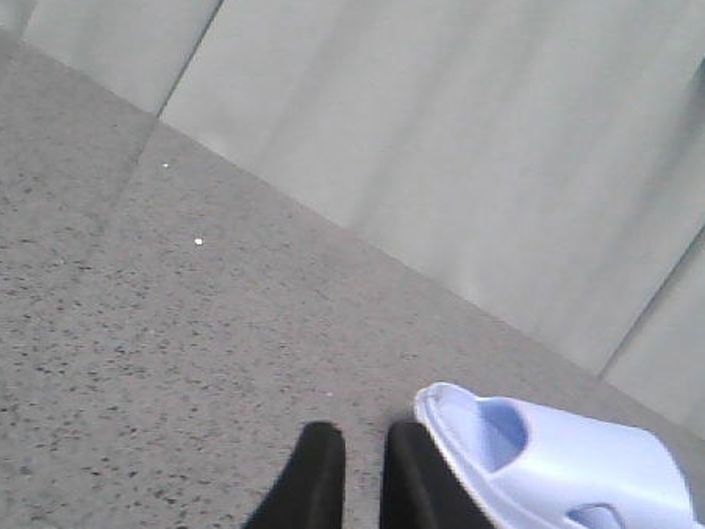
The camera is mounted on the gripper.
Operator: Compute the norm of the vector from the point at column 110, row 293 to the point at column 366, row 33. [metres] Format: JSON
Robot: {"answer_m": 0.328}
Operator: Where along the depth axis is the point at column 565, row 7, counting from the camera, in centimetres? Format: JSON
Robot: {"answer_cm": 58.9}
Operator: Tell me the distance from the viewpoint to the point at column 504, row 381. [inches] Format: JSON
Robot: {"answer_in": 21.0}
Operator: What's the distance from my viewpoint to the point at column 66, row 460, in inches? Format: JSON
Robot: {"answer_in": 9.7}
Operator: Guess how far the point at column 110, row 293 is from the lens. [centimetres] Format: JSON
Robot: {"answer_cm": 34.9}
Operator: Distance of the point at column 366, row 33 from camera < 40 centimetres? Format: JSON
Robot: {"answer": false}
